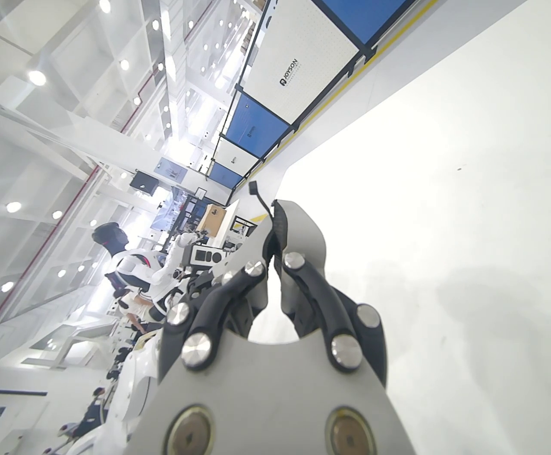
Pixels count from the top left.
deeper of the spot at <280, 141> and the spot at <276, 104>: the spot at <280, 141>
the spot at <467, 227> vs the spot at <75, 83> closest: the spot at <467, 227>
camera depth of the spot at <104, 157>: 357 centimetres
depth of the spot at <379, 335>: 6 centimetres
